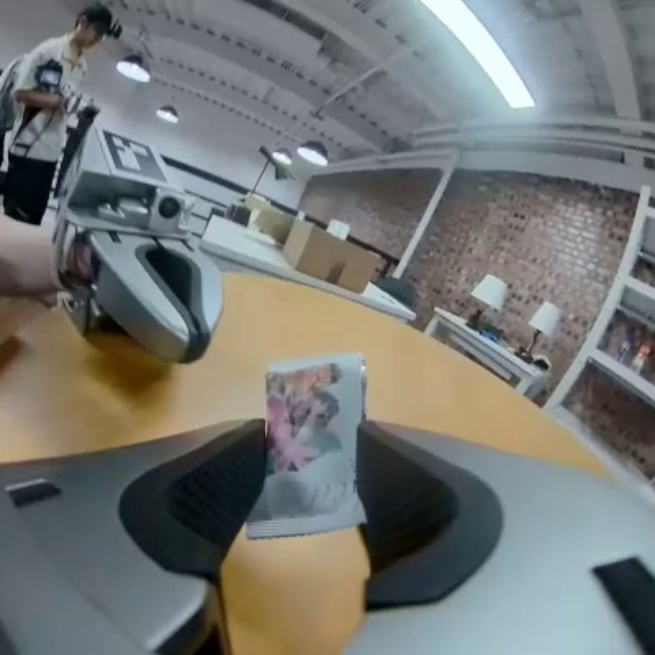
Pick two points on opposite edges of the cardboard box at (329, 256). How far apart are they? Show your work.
Physical size ≈ 11.7 cm
Opposite edges: (319, 277), (338, 239)
Size in pixels = √((338 - 319)² + (277 - 239)²) = 42 px
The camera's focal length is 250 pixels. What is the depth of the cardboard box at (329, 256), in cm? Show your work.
Depth = focal length × physical size / size in pixels = 250 × 11.7 / 42 = 69.6 cm
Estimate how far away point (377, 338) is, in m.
0.477
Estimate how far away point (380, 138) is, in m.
3.566
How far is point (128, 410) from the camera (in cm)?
13.0
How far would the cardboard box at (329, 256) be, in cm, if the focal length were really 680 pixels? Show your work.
Depth = focal length × physical size / size in pixels = 680 × 11.7 / 42 = 189.4 cm
